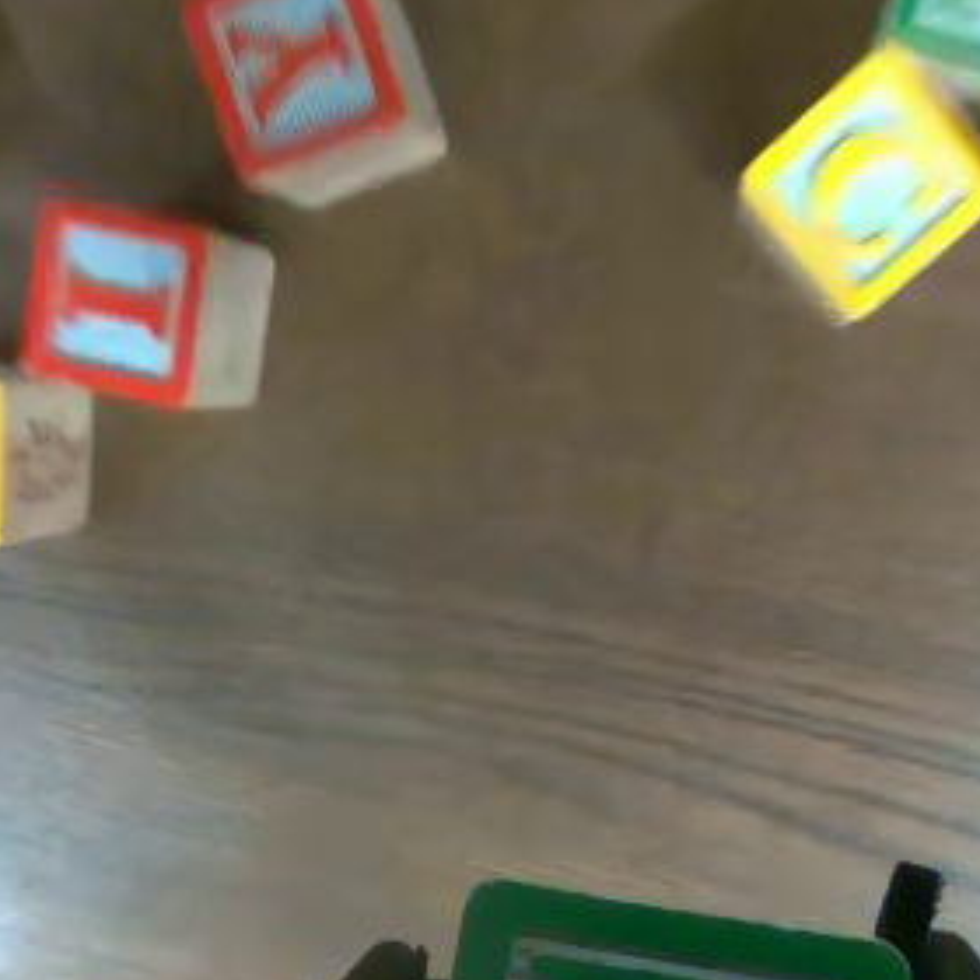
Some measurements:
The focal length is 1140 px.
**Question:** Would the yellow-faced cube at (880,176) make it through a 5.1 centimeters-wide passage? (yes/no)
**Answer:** yes

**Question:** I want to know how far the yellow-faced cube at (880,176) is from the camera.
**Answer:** 18.0 centimeters

